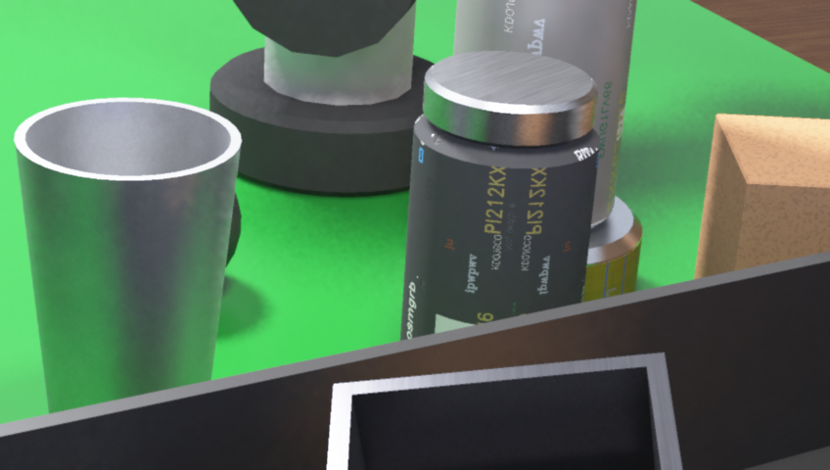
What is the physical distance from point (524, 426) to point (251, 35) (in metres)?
0.554

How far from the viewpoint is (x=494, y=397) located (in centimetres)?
49.9

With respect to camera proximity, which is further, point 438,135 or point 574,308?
point 438,135

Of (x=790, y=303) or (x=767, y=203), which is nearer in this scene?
(x=790, y=303)

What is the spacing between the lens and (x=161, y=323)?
1.887 feet

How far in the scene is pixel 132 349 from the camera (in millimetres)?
576

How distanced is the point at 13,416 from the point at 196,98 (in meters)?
0.317

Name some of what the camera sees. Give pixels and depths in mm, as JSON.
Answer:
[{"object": "jar", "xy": [499, 191], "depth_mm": 623}]

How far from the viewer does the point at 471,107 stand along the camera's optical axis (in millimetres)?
617

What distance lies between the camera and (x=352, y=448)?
1.609ft

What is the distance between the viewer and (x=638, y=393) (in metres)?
0.498

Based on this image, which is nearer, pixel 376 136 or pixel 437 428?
pixel 437 428

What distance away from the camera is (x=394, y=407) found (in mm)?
502

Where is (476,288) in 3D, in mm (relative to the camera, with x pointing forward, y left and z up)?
(638, -20, -18)

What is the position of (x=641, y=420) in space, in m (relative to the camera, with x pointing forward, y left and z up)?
(0.503, -0.059, -0.049)

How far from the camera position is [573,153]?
2.062 feet

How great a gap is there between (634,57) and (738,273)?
0.441 metres

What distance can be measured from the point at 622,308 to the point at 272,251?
0.232 meters
